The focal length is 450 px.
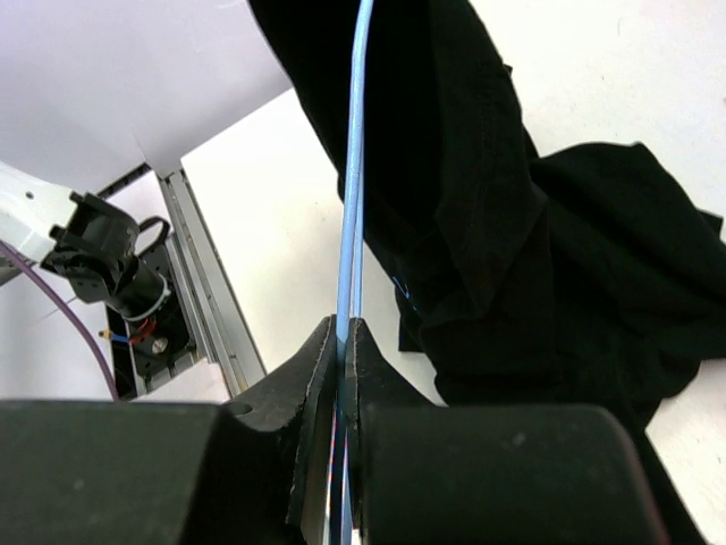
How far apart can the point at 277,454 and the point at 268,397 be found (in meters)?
0.036

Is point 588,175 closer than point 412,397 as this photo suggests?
No

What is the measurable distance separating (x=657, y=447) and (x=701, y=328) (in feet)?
0.299

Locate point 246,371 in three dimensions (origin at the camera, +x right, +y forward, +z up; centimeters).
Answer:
(-11.8, 45.0, -9.4)

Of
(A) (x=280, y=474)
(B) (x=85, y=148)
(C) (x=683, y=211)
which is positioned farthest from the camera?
(B) (x=85, y=148)

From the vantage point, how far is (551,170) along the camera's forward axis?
37.7cm

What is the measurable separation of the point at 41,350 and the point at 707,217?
75.3 centimetres

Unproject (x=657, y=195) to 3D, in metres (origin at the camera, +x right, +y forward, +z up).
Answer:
(0.231, 0.345, 0.065)

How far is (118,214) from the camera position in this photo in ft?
1.506

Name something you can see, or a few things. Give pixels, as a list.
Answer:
- black t-shirt [477,204]
- hanger [354,159]

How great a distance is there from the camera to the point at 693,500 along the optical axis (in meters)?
0.275

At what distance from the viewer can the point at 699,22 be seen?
0.515 meters

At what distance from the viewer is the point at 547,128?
499 mm

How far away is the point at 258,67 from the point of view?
2.407ft

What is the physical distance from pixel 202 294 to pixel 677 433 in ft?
1.594

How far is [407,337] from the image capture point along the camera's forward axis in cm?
39.4

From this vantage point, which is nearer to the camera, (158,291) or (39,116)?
(158,291)

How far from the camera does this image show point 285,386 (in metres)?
0.089
